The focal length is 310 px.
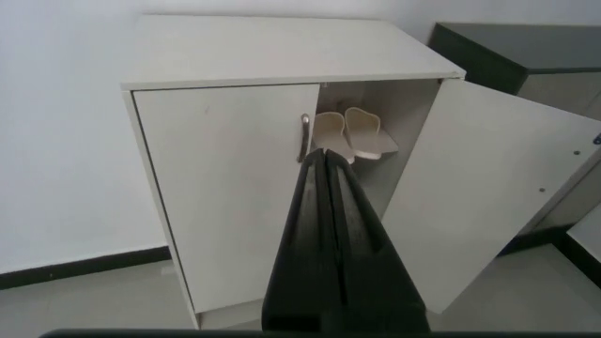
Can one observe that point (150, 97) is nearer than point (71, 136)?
Yes

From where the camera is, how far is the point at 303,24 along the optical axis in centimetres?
59.5

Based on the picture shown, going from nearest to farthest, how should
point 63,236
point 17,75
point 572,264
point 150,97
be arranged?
point 150,97
point 17,75
point 63,236
point 572,264

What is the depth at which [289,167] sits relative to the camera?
52.6 centimetres

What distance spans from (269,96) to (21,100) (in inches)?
21.32

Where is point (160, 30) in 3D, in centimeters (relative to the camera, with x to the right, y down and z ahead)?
(-22.7, -23.1, 50.2)

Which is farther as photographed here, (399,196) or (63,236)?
(63,236)

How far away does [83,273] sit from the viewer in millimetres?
961

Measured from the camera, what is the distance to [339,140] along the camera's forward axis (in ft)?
2.177

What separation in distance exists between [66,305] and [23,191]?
0.385 metres

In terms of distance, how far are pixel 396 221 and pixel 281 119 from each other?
1.421 ft

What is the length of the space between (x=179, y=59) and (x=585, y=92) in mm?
780

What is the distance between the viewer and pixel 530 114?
0.478m

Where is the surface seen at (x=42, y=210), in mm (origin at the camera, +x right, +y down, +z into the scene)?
(-655, 99, 785)

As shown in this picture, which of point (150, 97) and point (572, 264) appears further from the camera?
point (572, 264)

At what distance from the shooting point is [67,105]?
0.635 m

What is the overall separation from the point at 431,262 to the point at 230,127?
60.1cm

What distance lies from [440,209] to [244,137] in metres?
0.455

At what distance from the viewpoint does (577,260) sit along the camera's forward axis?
1.293 meters

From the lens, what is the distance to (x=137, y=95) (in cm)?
37.0

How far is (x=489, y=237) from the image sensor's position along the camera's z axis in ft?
2.093

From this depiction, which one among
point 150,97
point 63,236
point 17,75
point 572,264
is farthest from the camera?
point 572,264

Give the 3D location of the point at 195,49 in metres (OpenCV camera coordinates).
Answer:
(-0.152, -0.180, 0.450)
